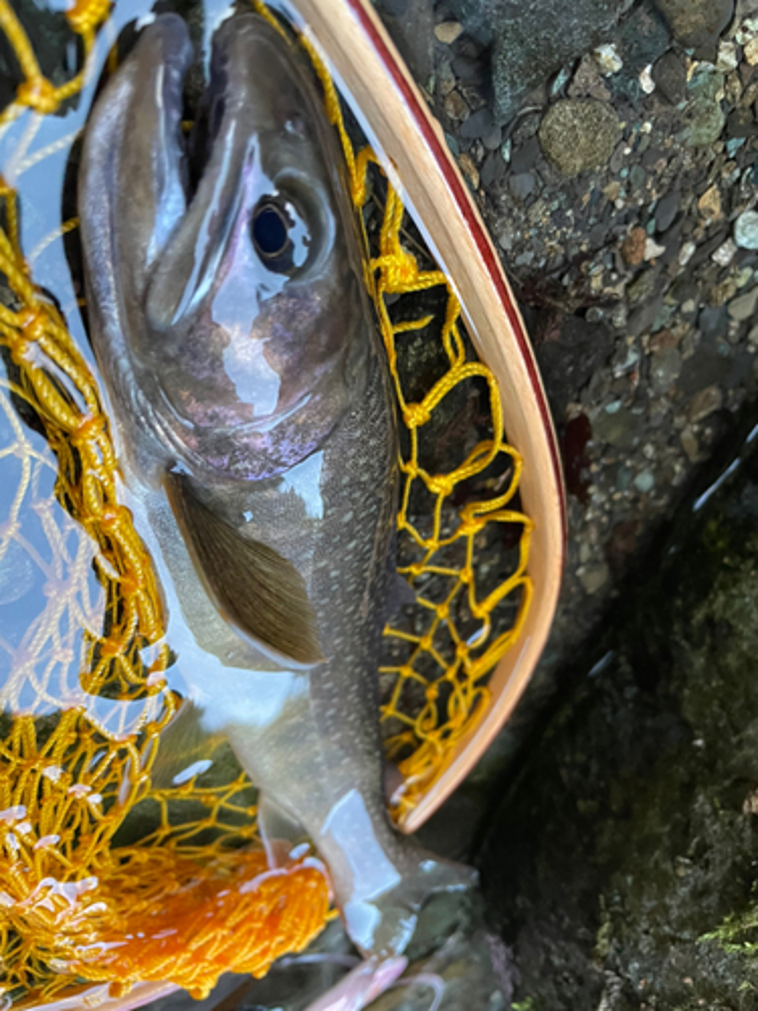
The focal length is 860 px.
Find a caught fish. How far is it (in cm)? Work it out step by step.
Location: (257, 435)
Opposite edges: (168, 15), (387, 969)
Apparent span = √((387 - 168)² + (969 - 15)²) = 979 px
True span ≈ 32.2 cm
Distance from the camera = focal length · true span / apparent span = 860 · 32.2 / 979 = 28.3 cm
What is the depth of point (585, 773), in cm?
48.6
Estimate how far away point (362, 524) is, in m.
0.320
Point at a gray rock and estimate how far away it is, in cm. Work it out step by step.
Location: (579, 134)
Opposite edges: (546, 154), (615, 114)
Apparent span = √((615 - 546)² + (154 - 114)²) = 80 px
True span ≈ 3.1 cm
Distance from the camera = focal length · true span / apparent span = 860 · 3.1 / 80 = 33.3 cm
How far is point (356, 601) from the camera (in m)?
0.341
